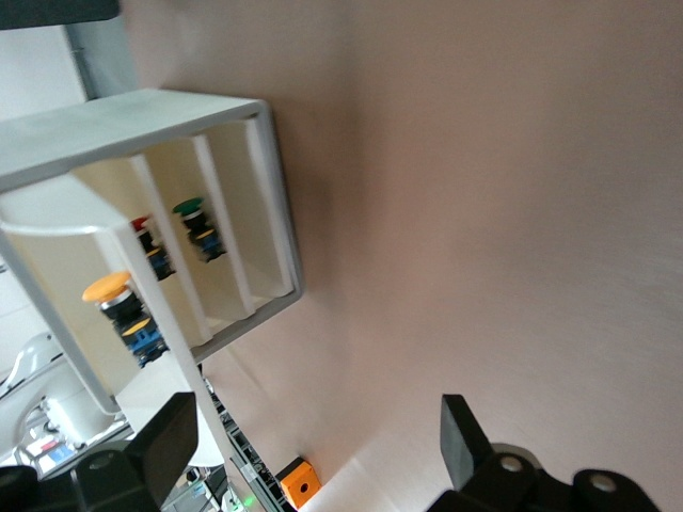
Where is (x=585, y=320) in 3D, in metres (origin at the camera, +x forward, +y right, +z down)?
(0.288, 0.169, 0.042)

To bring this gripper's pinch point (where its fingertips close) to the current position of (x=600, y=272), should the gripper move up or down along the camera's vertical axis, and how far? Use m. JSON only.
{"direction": "up", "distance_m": 0.054}

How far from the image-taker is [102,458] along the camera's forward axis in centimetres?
10.4

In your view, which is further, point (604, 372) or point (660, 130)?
point (604, 372)

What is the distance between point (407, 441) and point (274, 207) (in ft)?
1.19

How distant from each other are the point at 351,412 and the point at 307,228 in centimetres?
32.4

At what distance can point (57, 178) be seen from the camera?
0.35 meters

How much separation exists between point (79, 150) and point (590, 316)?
435 mm

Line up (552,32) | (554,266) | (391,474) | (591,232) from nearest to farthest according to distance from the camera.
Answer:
(552,32) < (591,232) < (554,266) < (391,474)

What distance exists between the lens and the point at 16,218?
0.29 metres

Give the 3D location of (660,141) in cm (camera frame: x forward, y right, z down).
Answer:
(21.4, 16.4, -6.2)

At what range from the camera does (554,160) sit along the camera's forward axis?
0.26 metres

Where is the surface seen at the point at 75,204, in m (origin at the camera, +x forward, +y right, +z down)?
(0.304, -0.200, -0.042)

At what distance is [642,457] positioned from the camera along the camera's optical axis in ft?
0.98

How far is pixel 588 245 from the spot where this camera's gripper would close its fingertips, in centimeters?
20.9

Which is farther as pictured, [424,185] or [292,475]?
[292,475]

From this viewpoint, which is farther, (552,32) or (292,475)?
(292,475)

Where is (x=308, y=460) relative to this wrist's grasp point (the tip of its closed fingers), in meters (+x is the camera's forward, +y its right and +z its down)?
(0.818, -0.075, 0.414)

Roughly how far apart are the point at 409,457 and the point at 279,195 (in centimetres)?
40.4

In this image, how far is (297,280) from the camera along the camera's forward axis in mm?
591

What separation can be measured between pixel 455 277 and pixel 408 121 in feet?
0.46

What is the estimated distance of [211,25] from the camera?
19.50 inches

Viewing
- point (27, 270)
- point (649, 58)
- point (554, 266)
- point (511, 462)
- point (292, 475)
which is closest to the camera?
point (511, 462)

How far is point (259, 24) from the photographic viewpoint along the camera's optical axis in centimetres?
42.5

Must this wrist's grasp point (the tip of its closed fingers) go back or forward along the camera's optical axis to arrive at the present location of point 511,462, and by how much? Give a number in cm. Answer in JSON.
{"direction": "back", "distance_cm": 6.1}

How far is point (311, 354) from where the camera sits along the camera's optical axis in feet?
2.28

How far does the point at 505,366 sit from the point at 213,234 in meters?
0.37
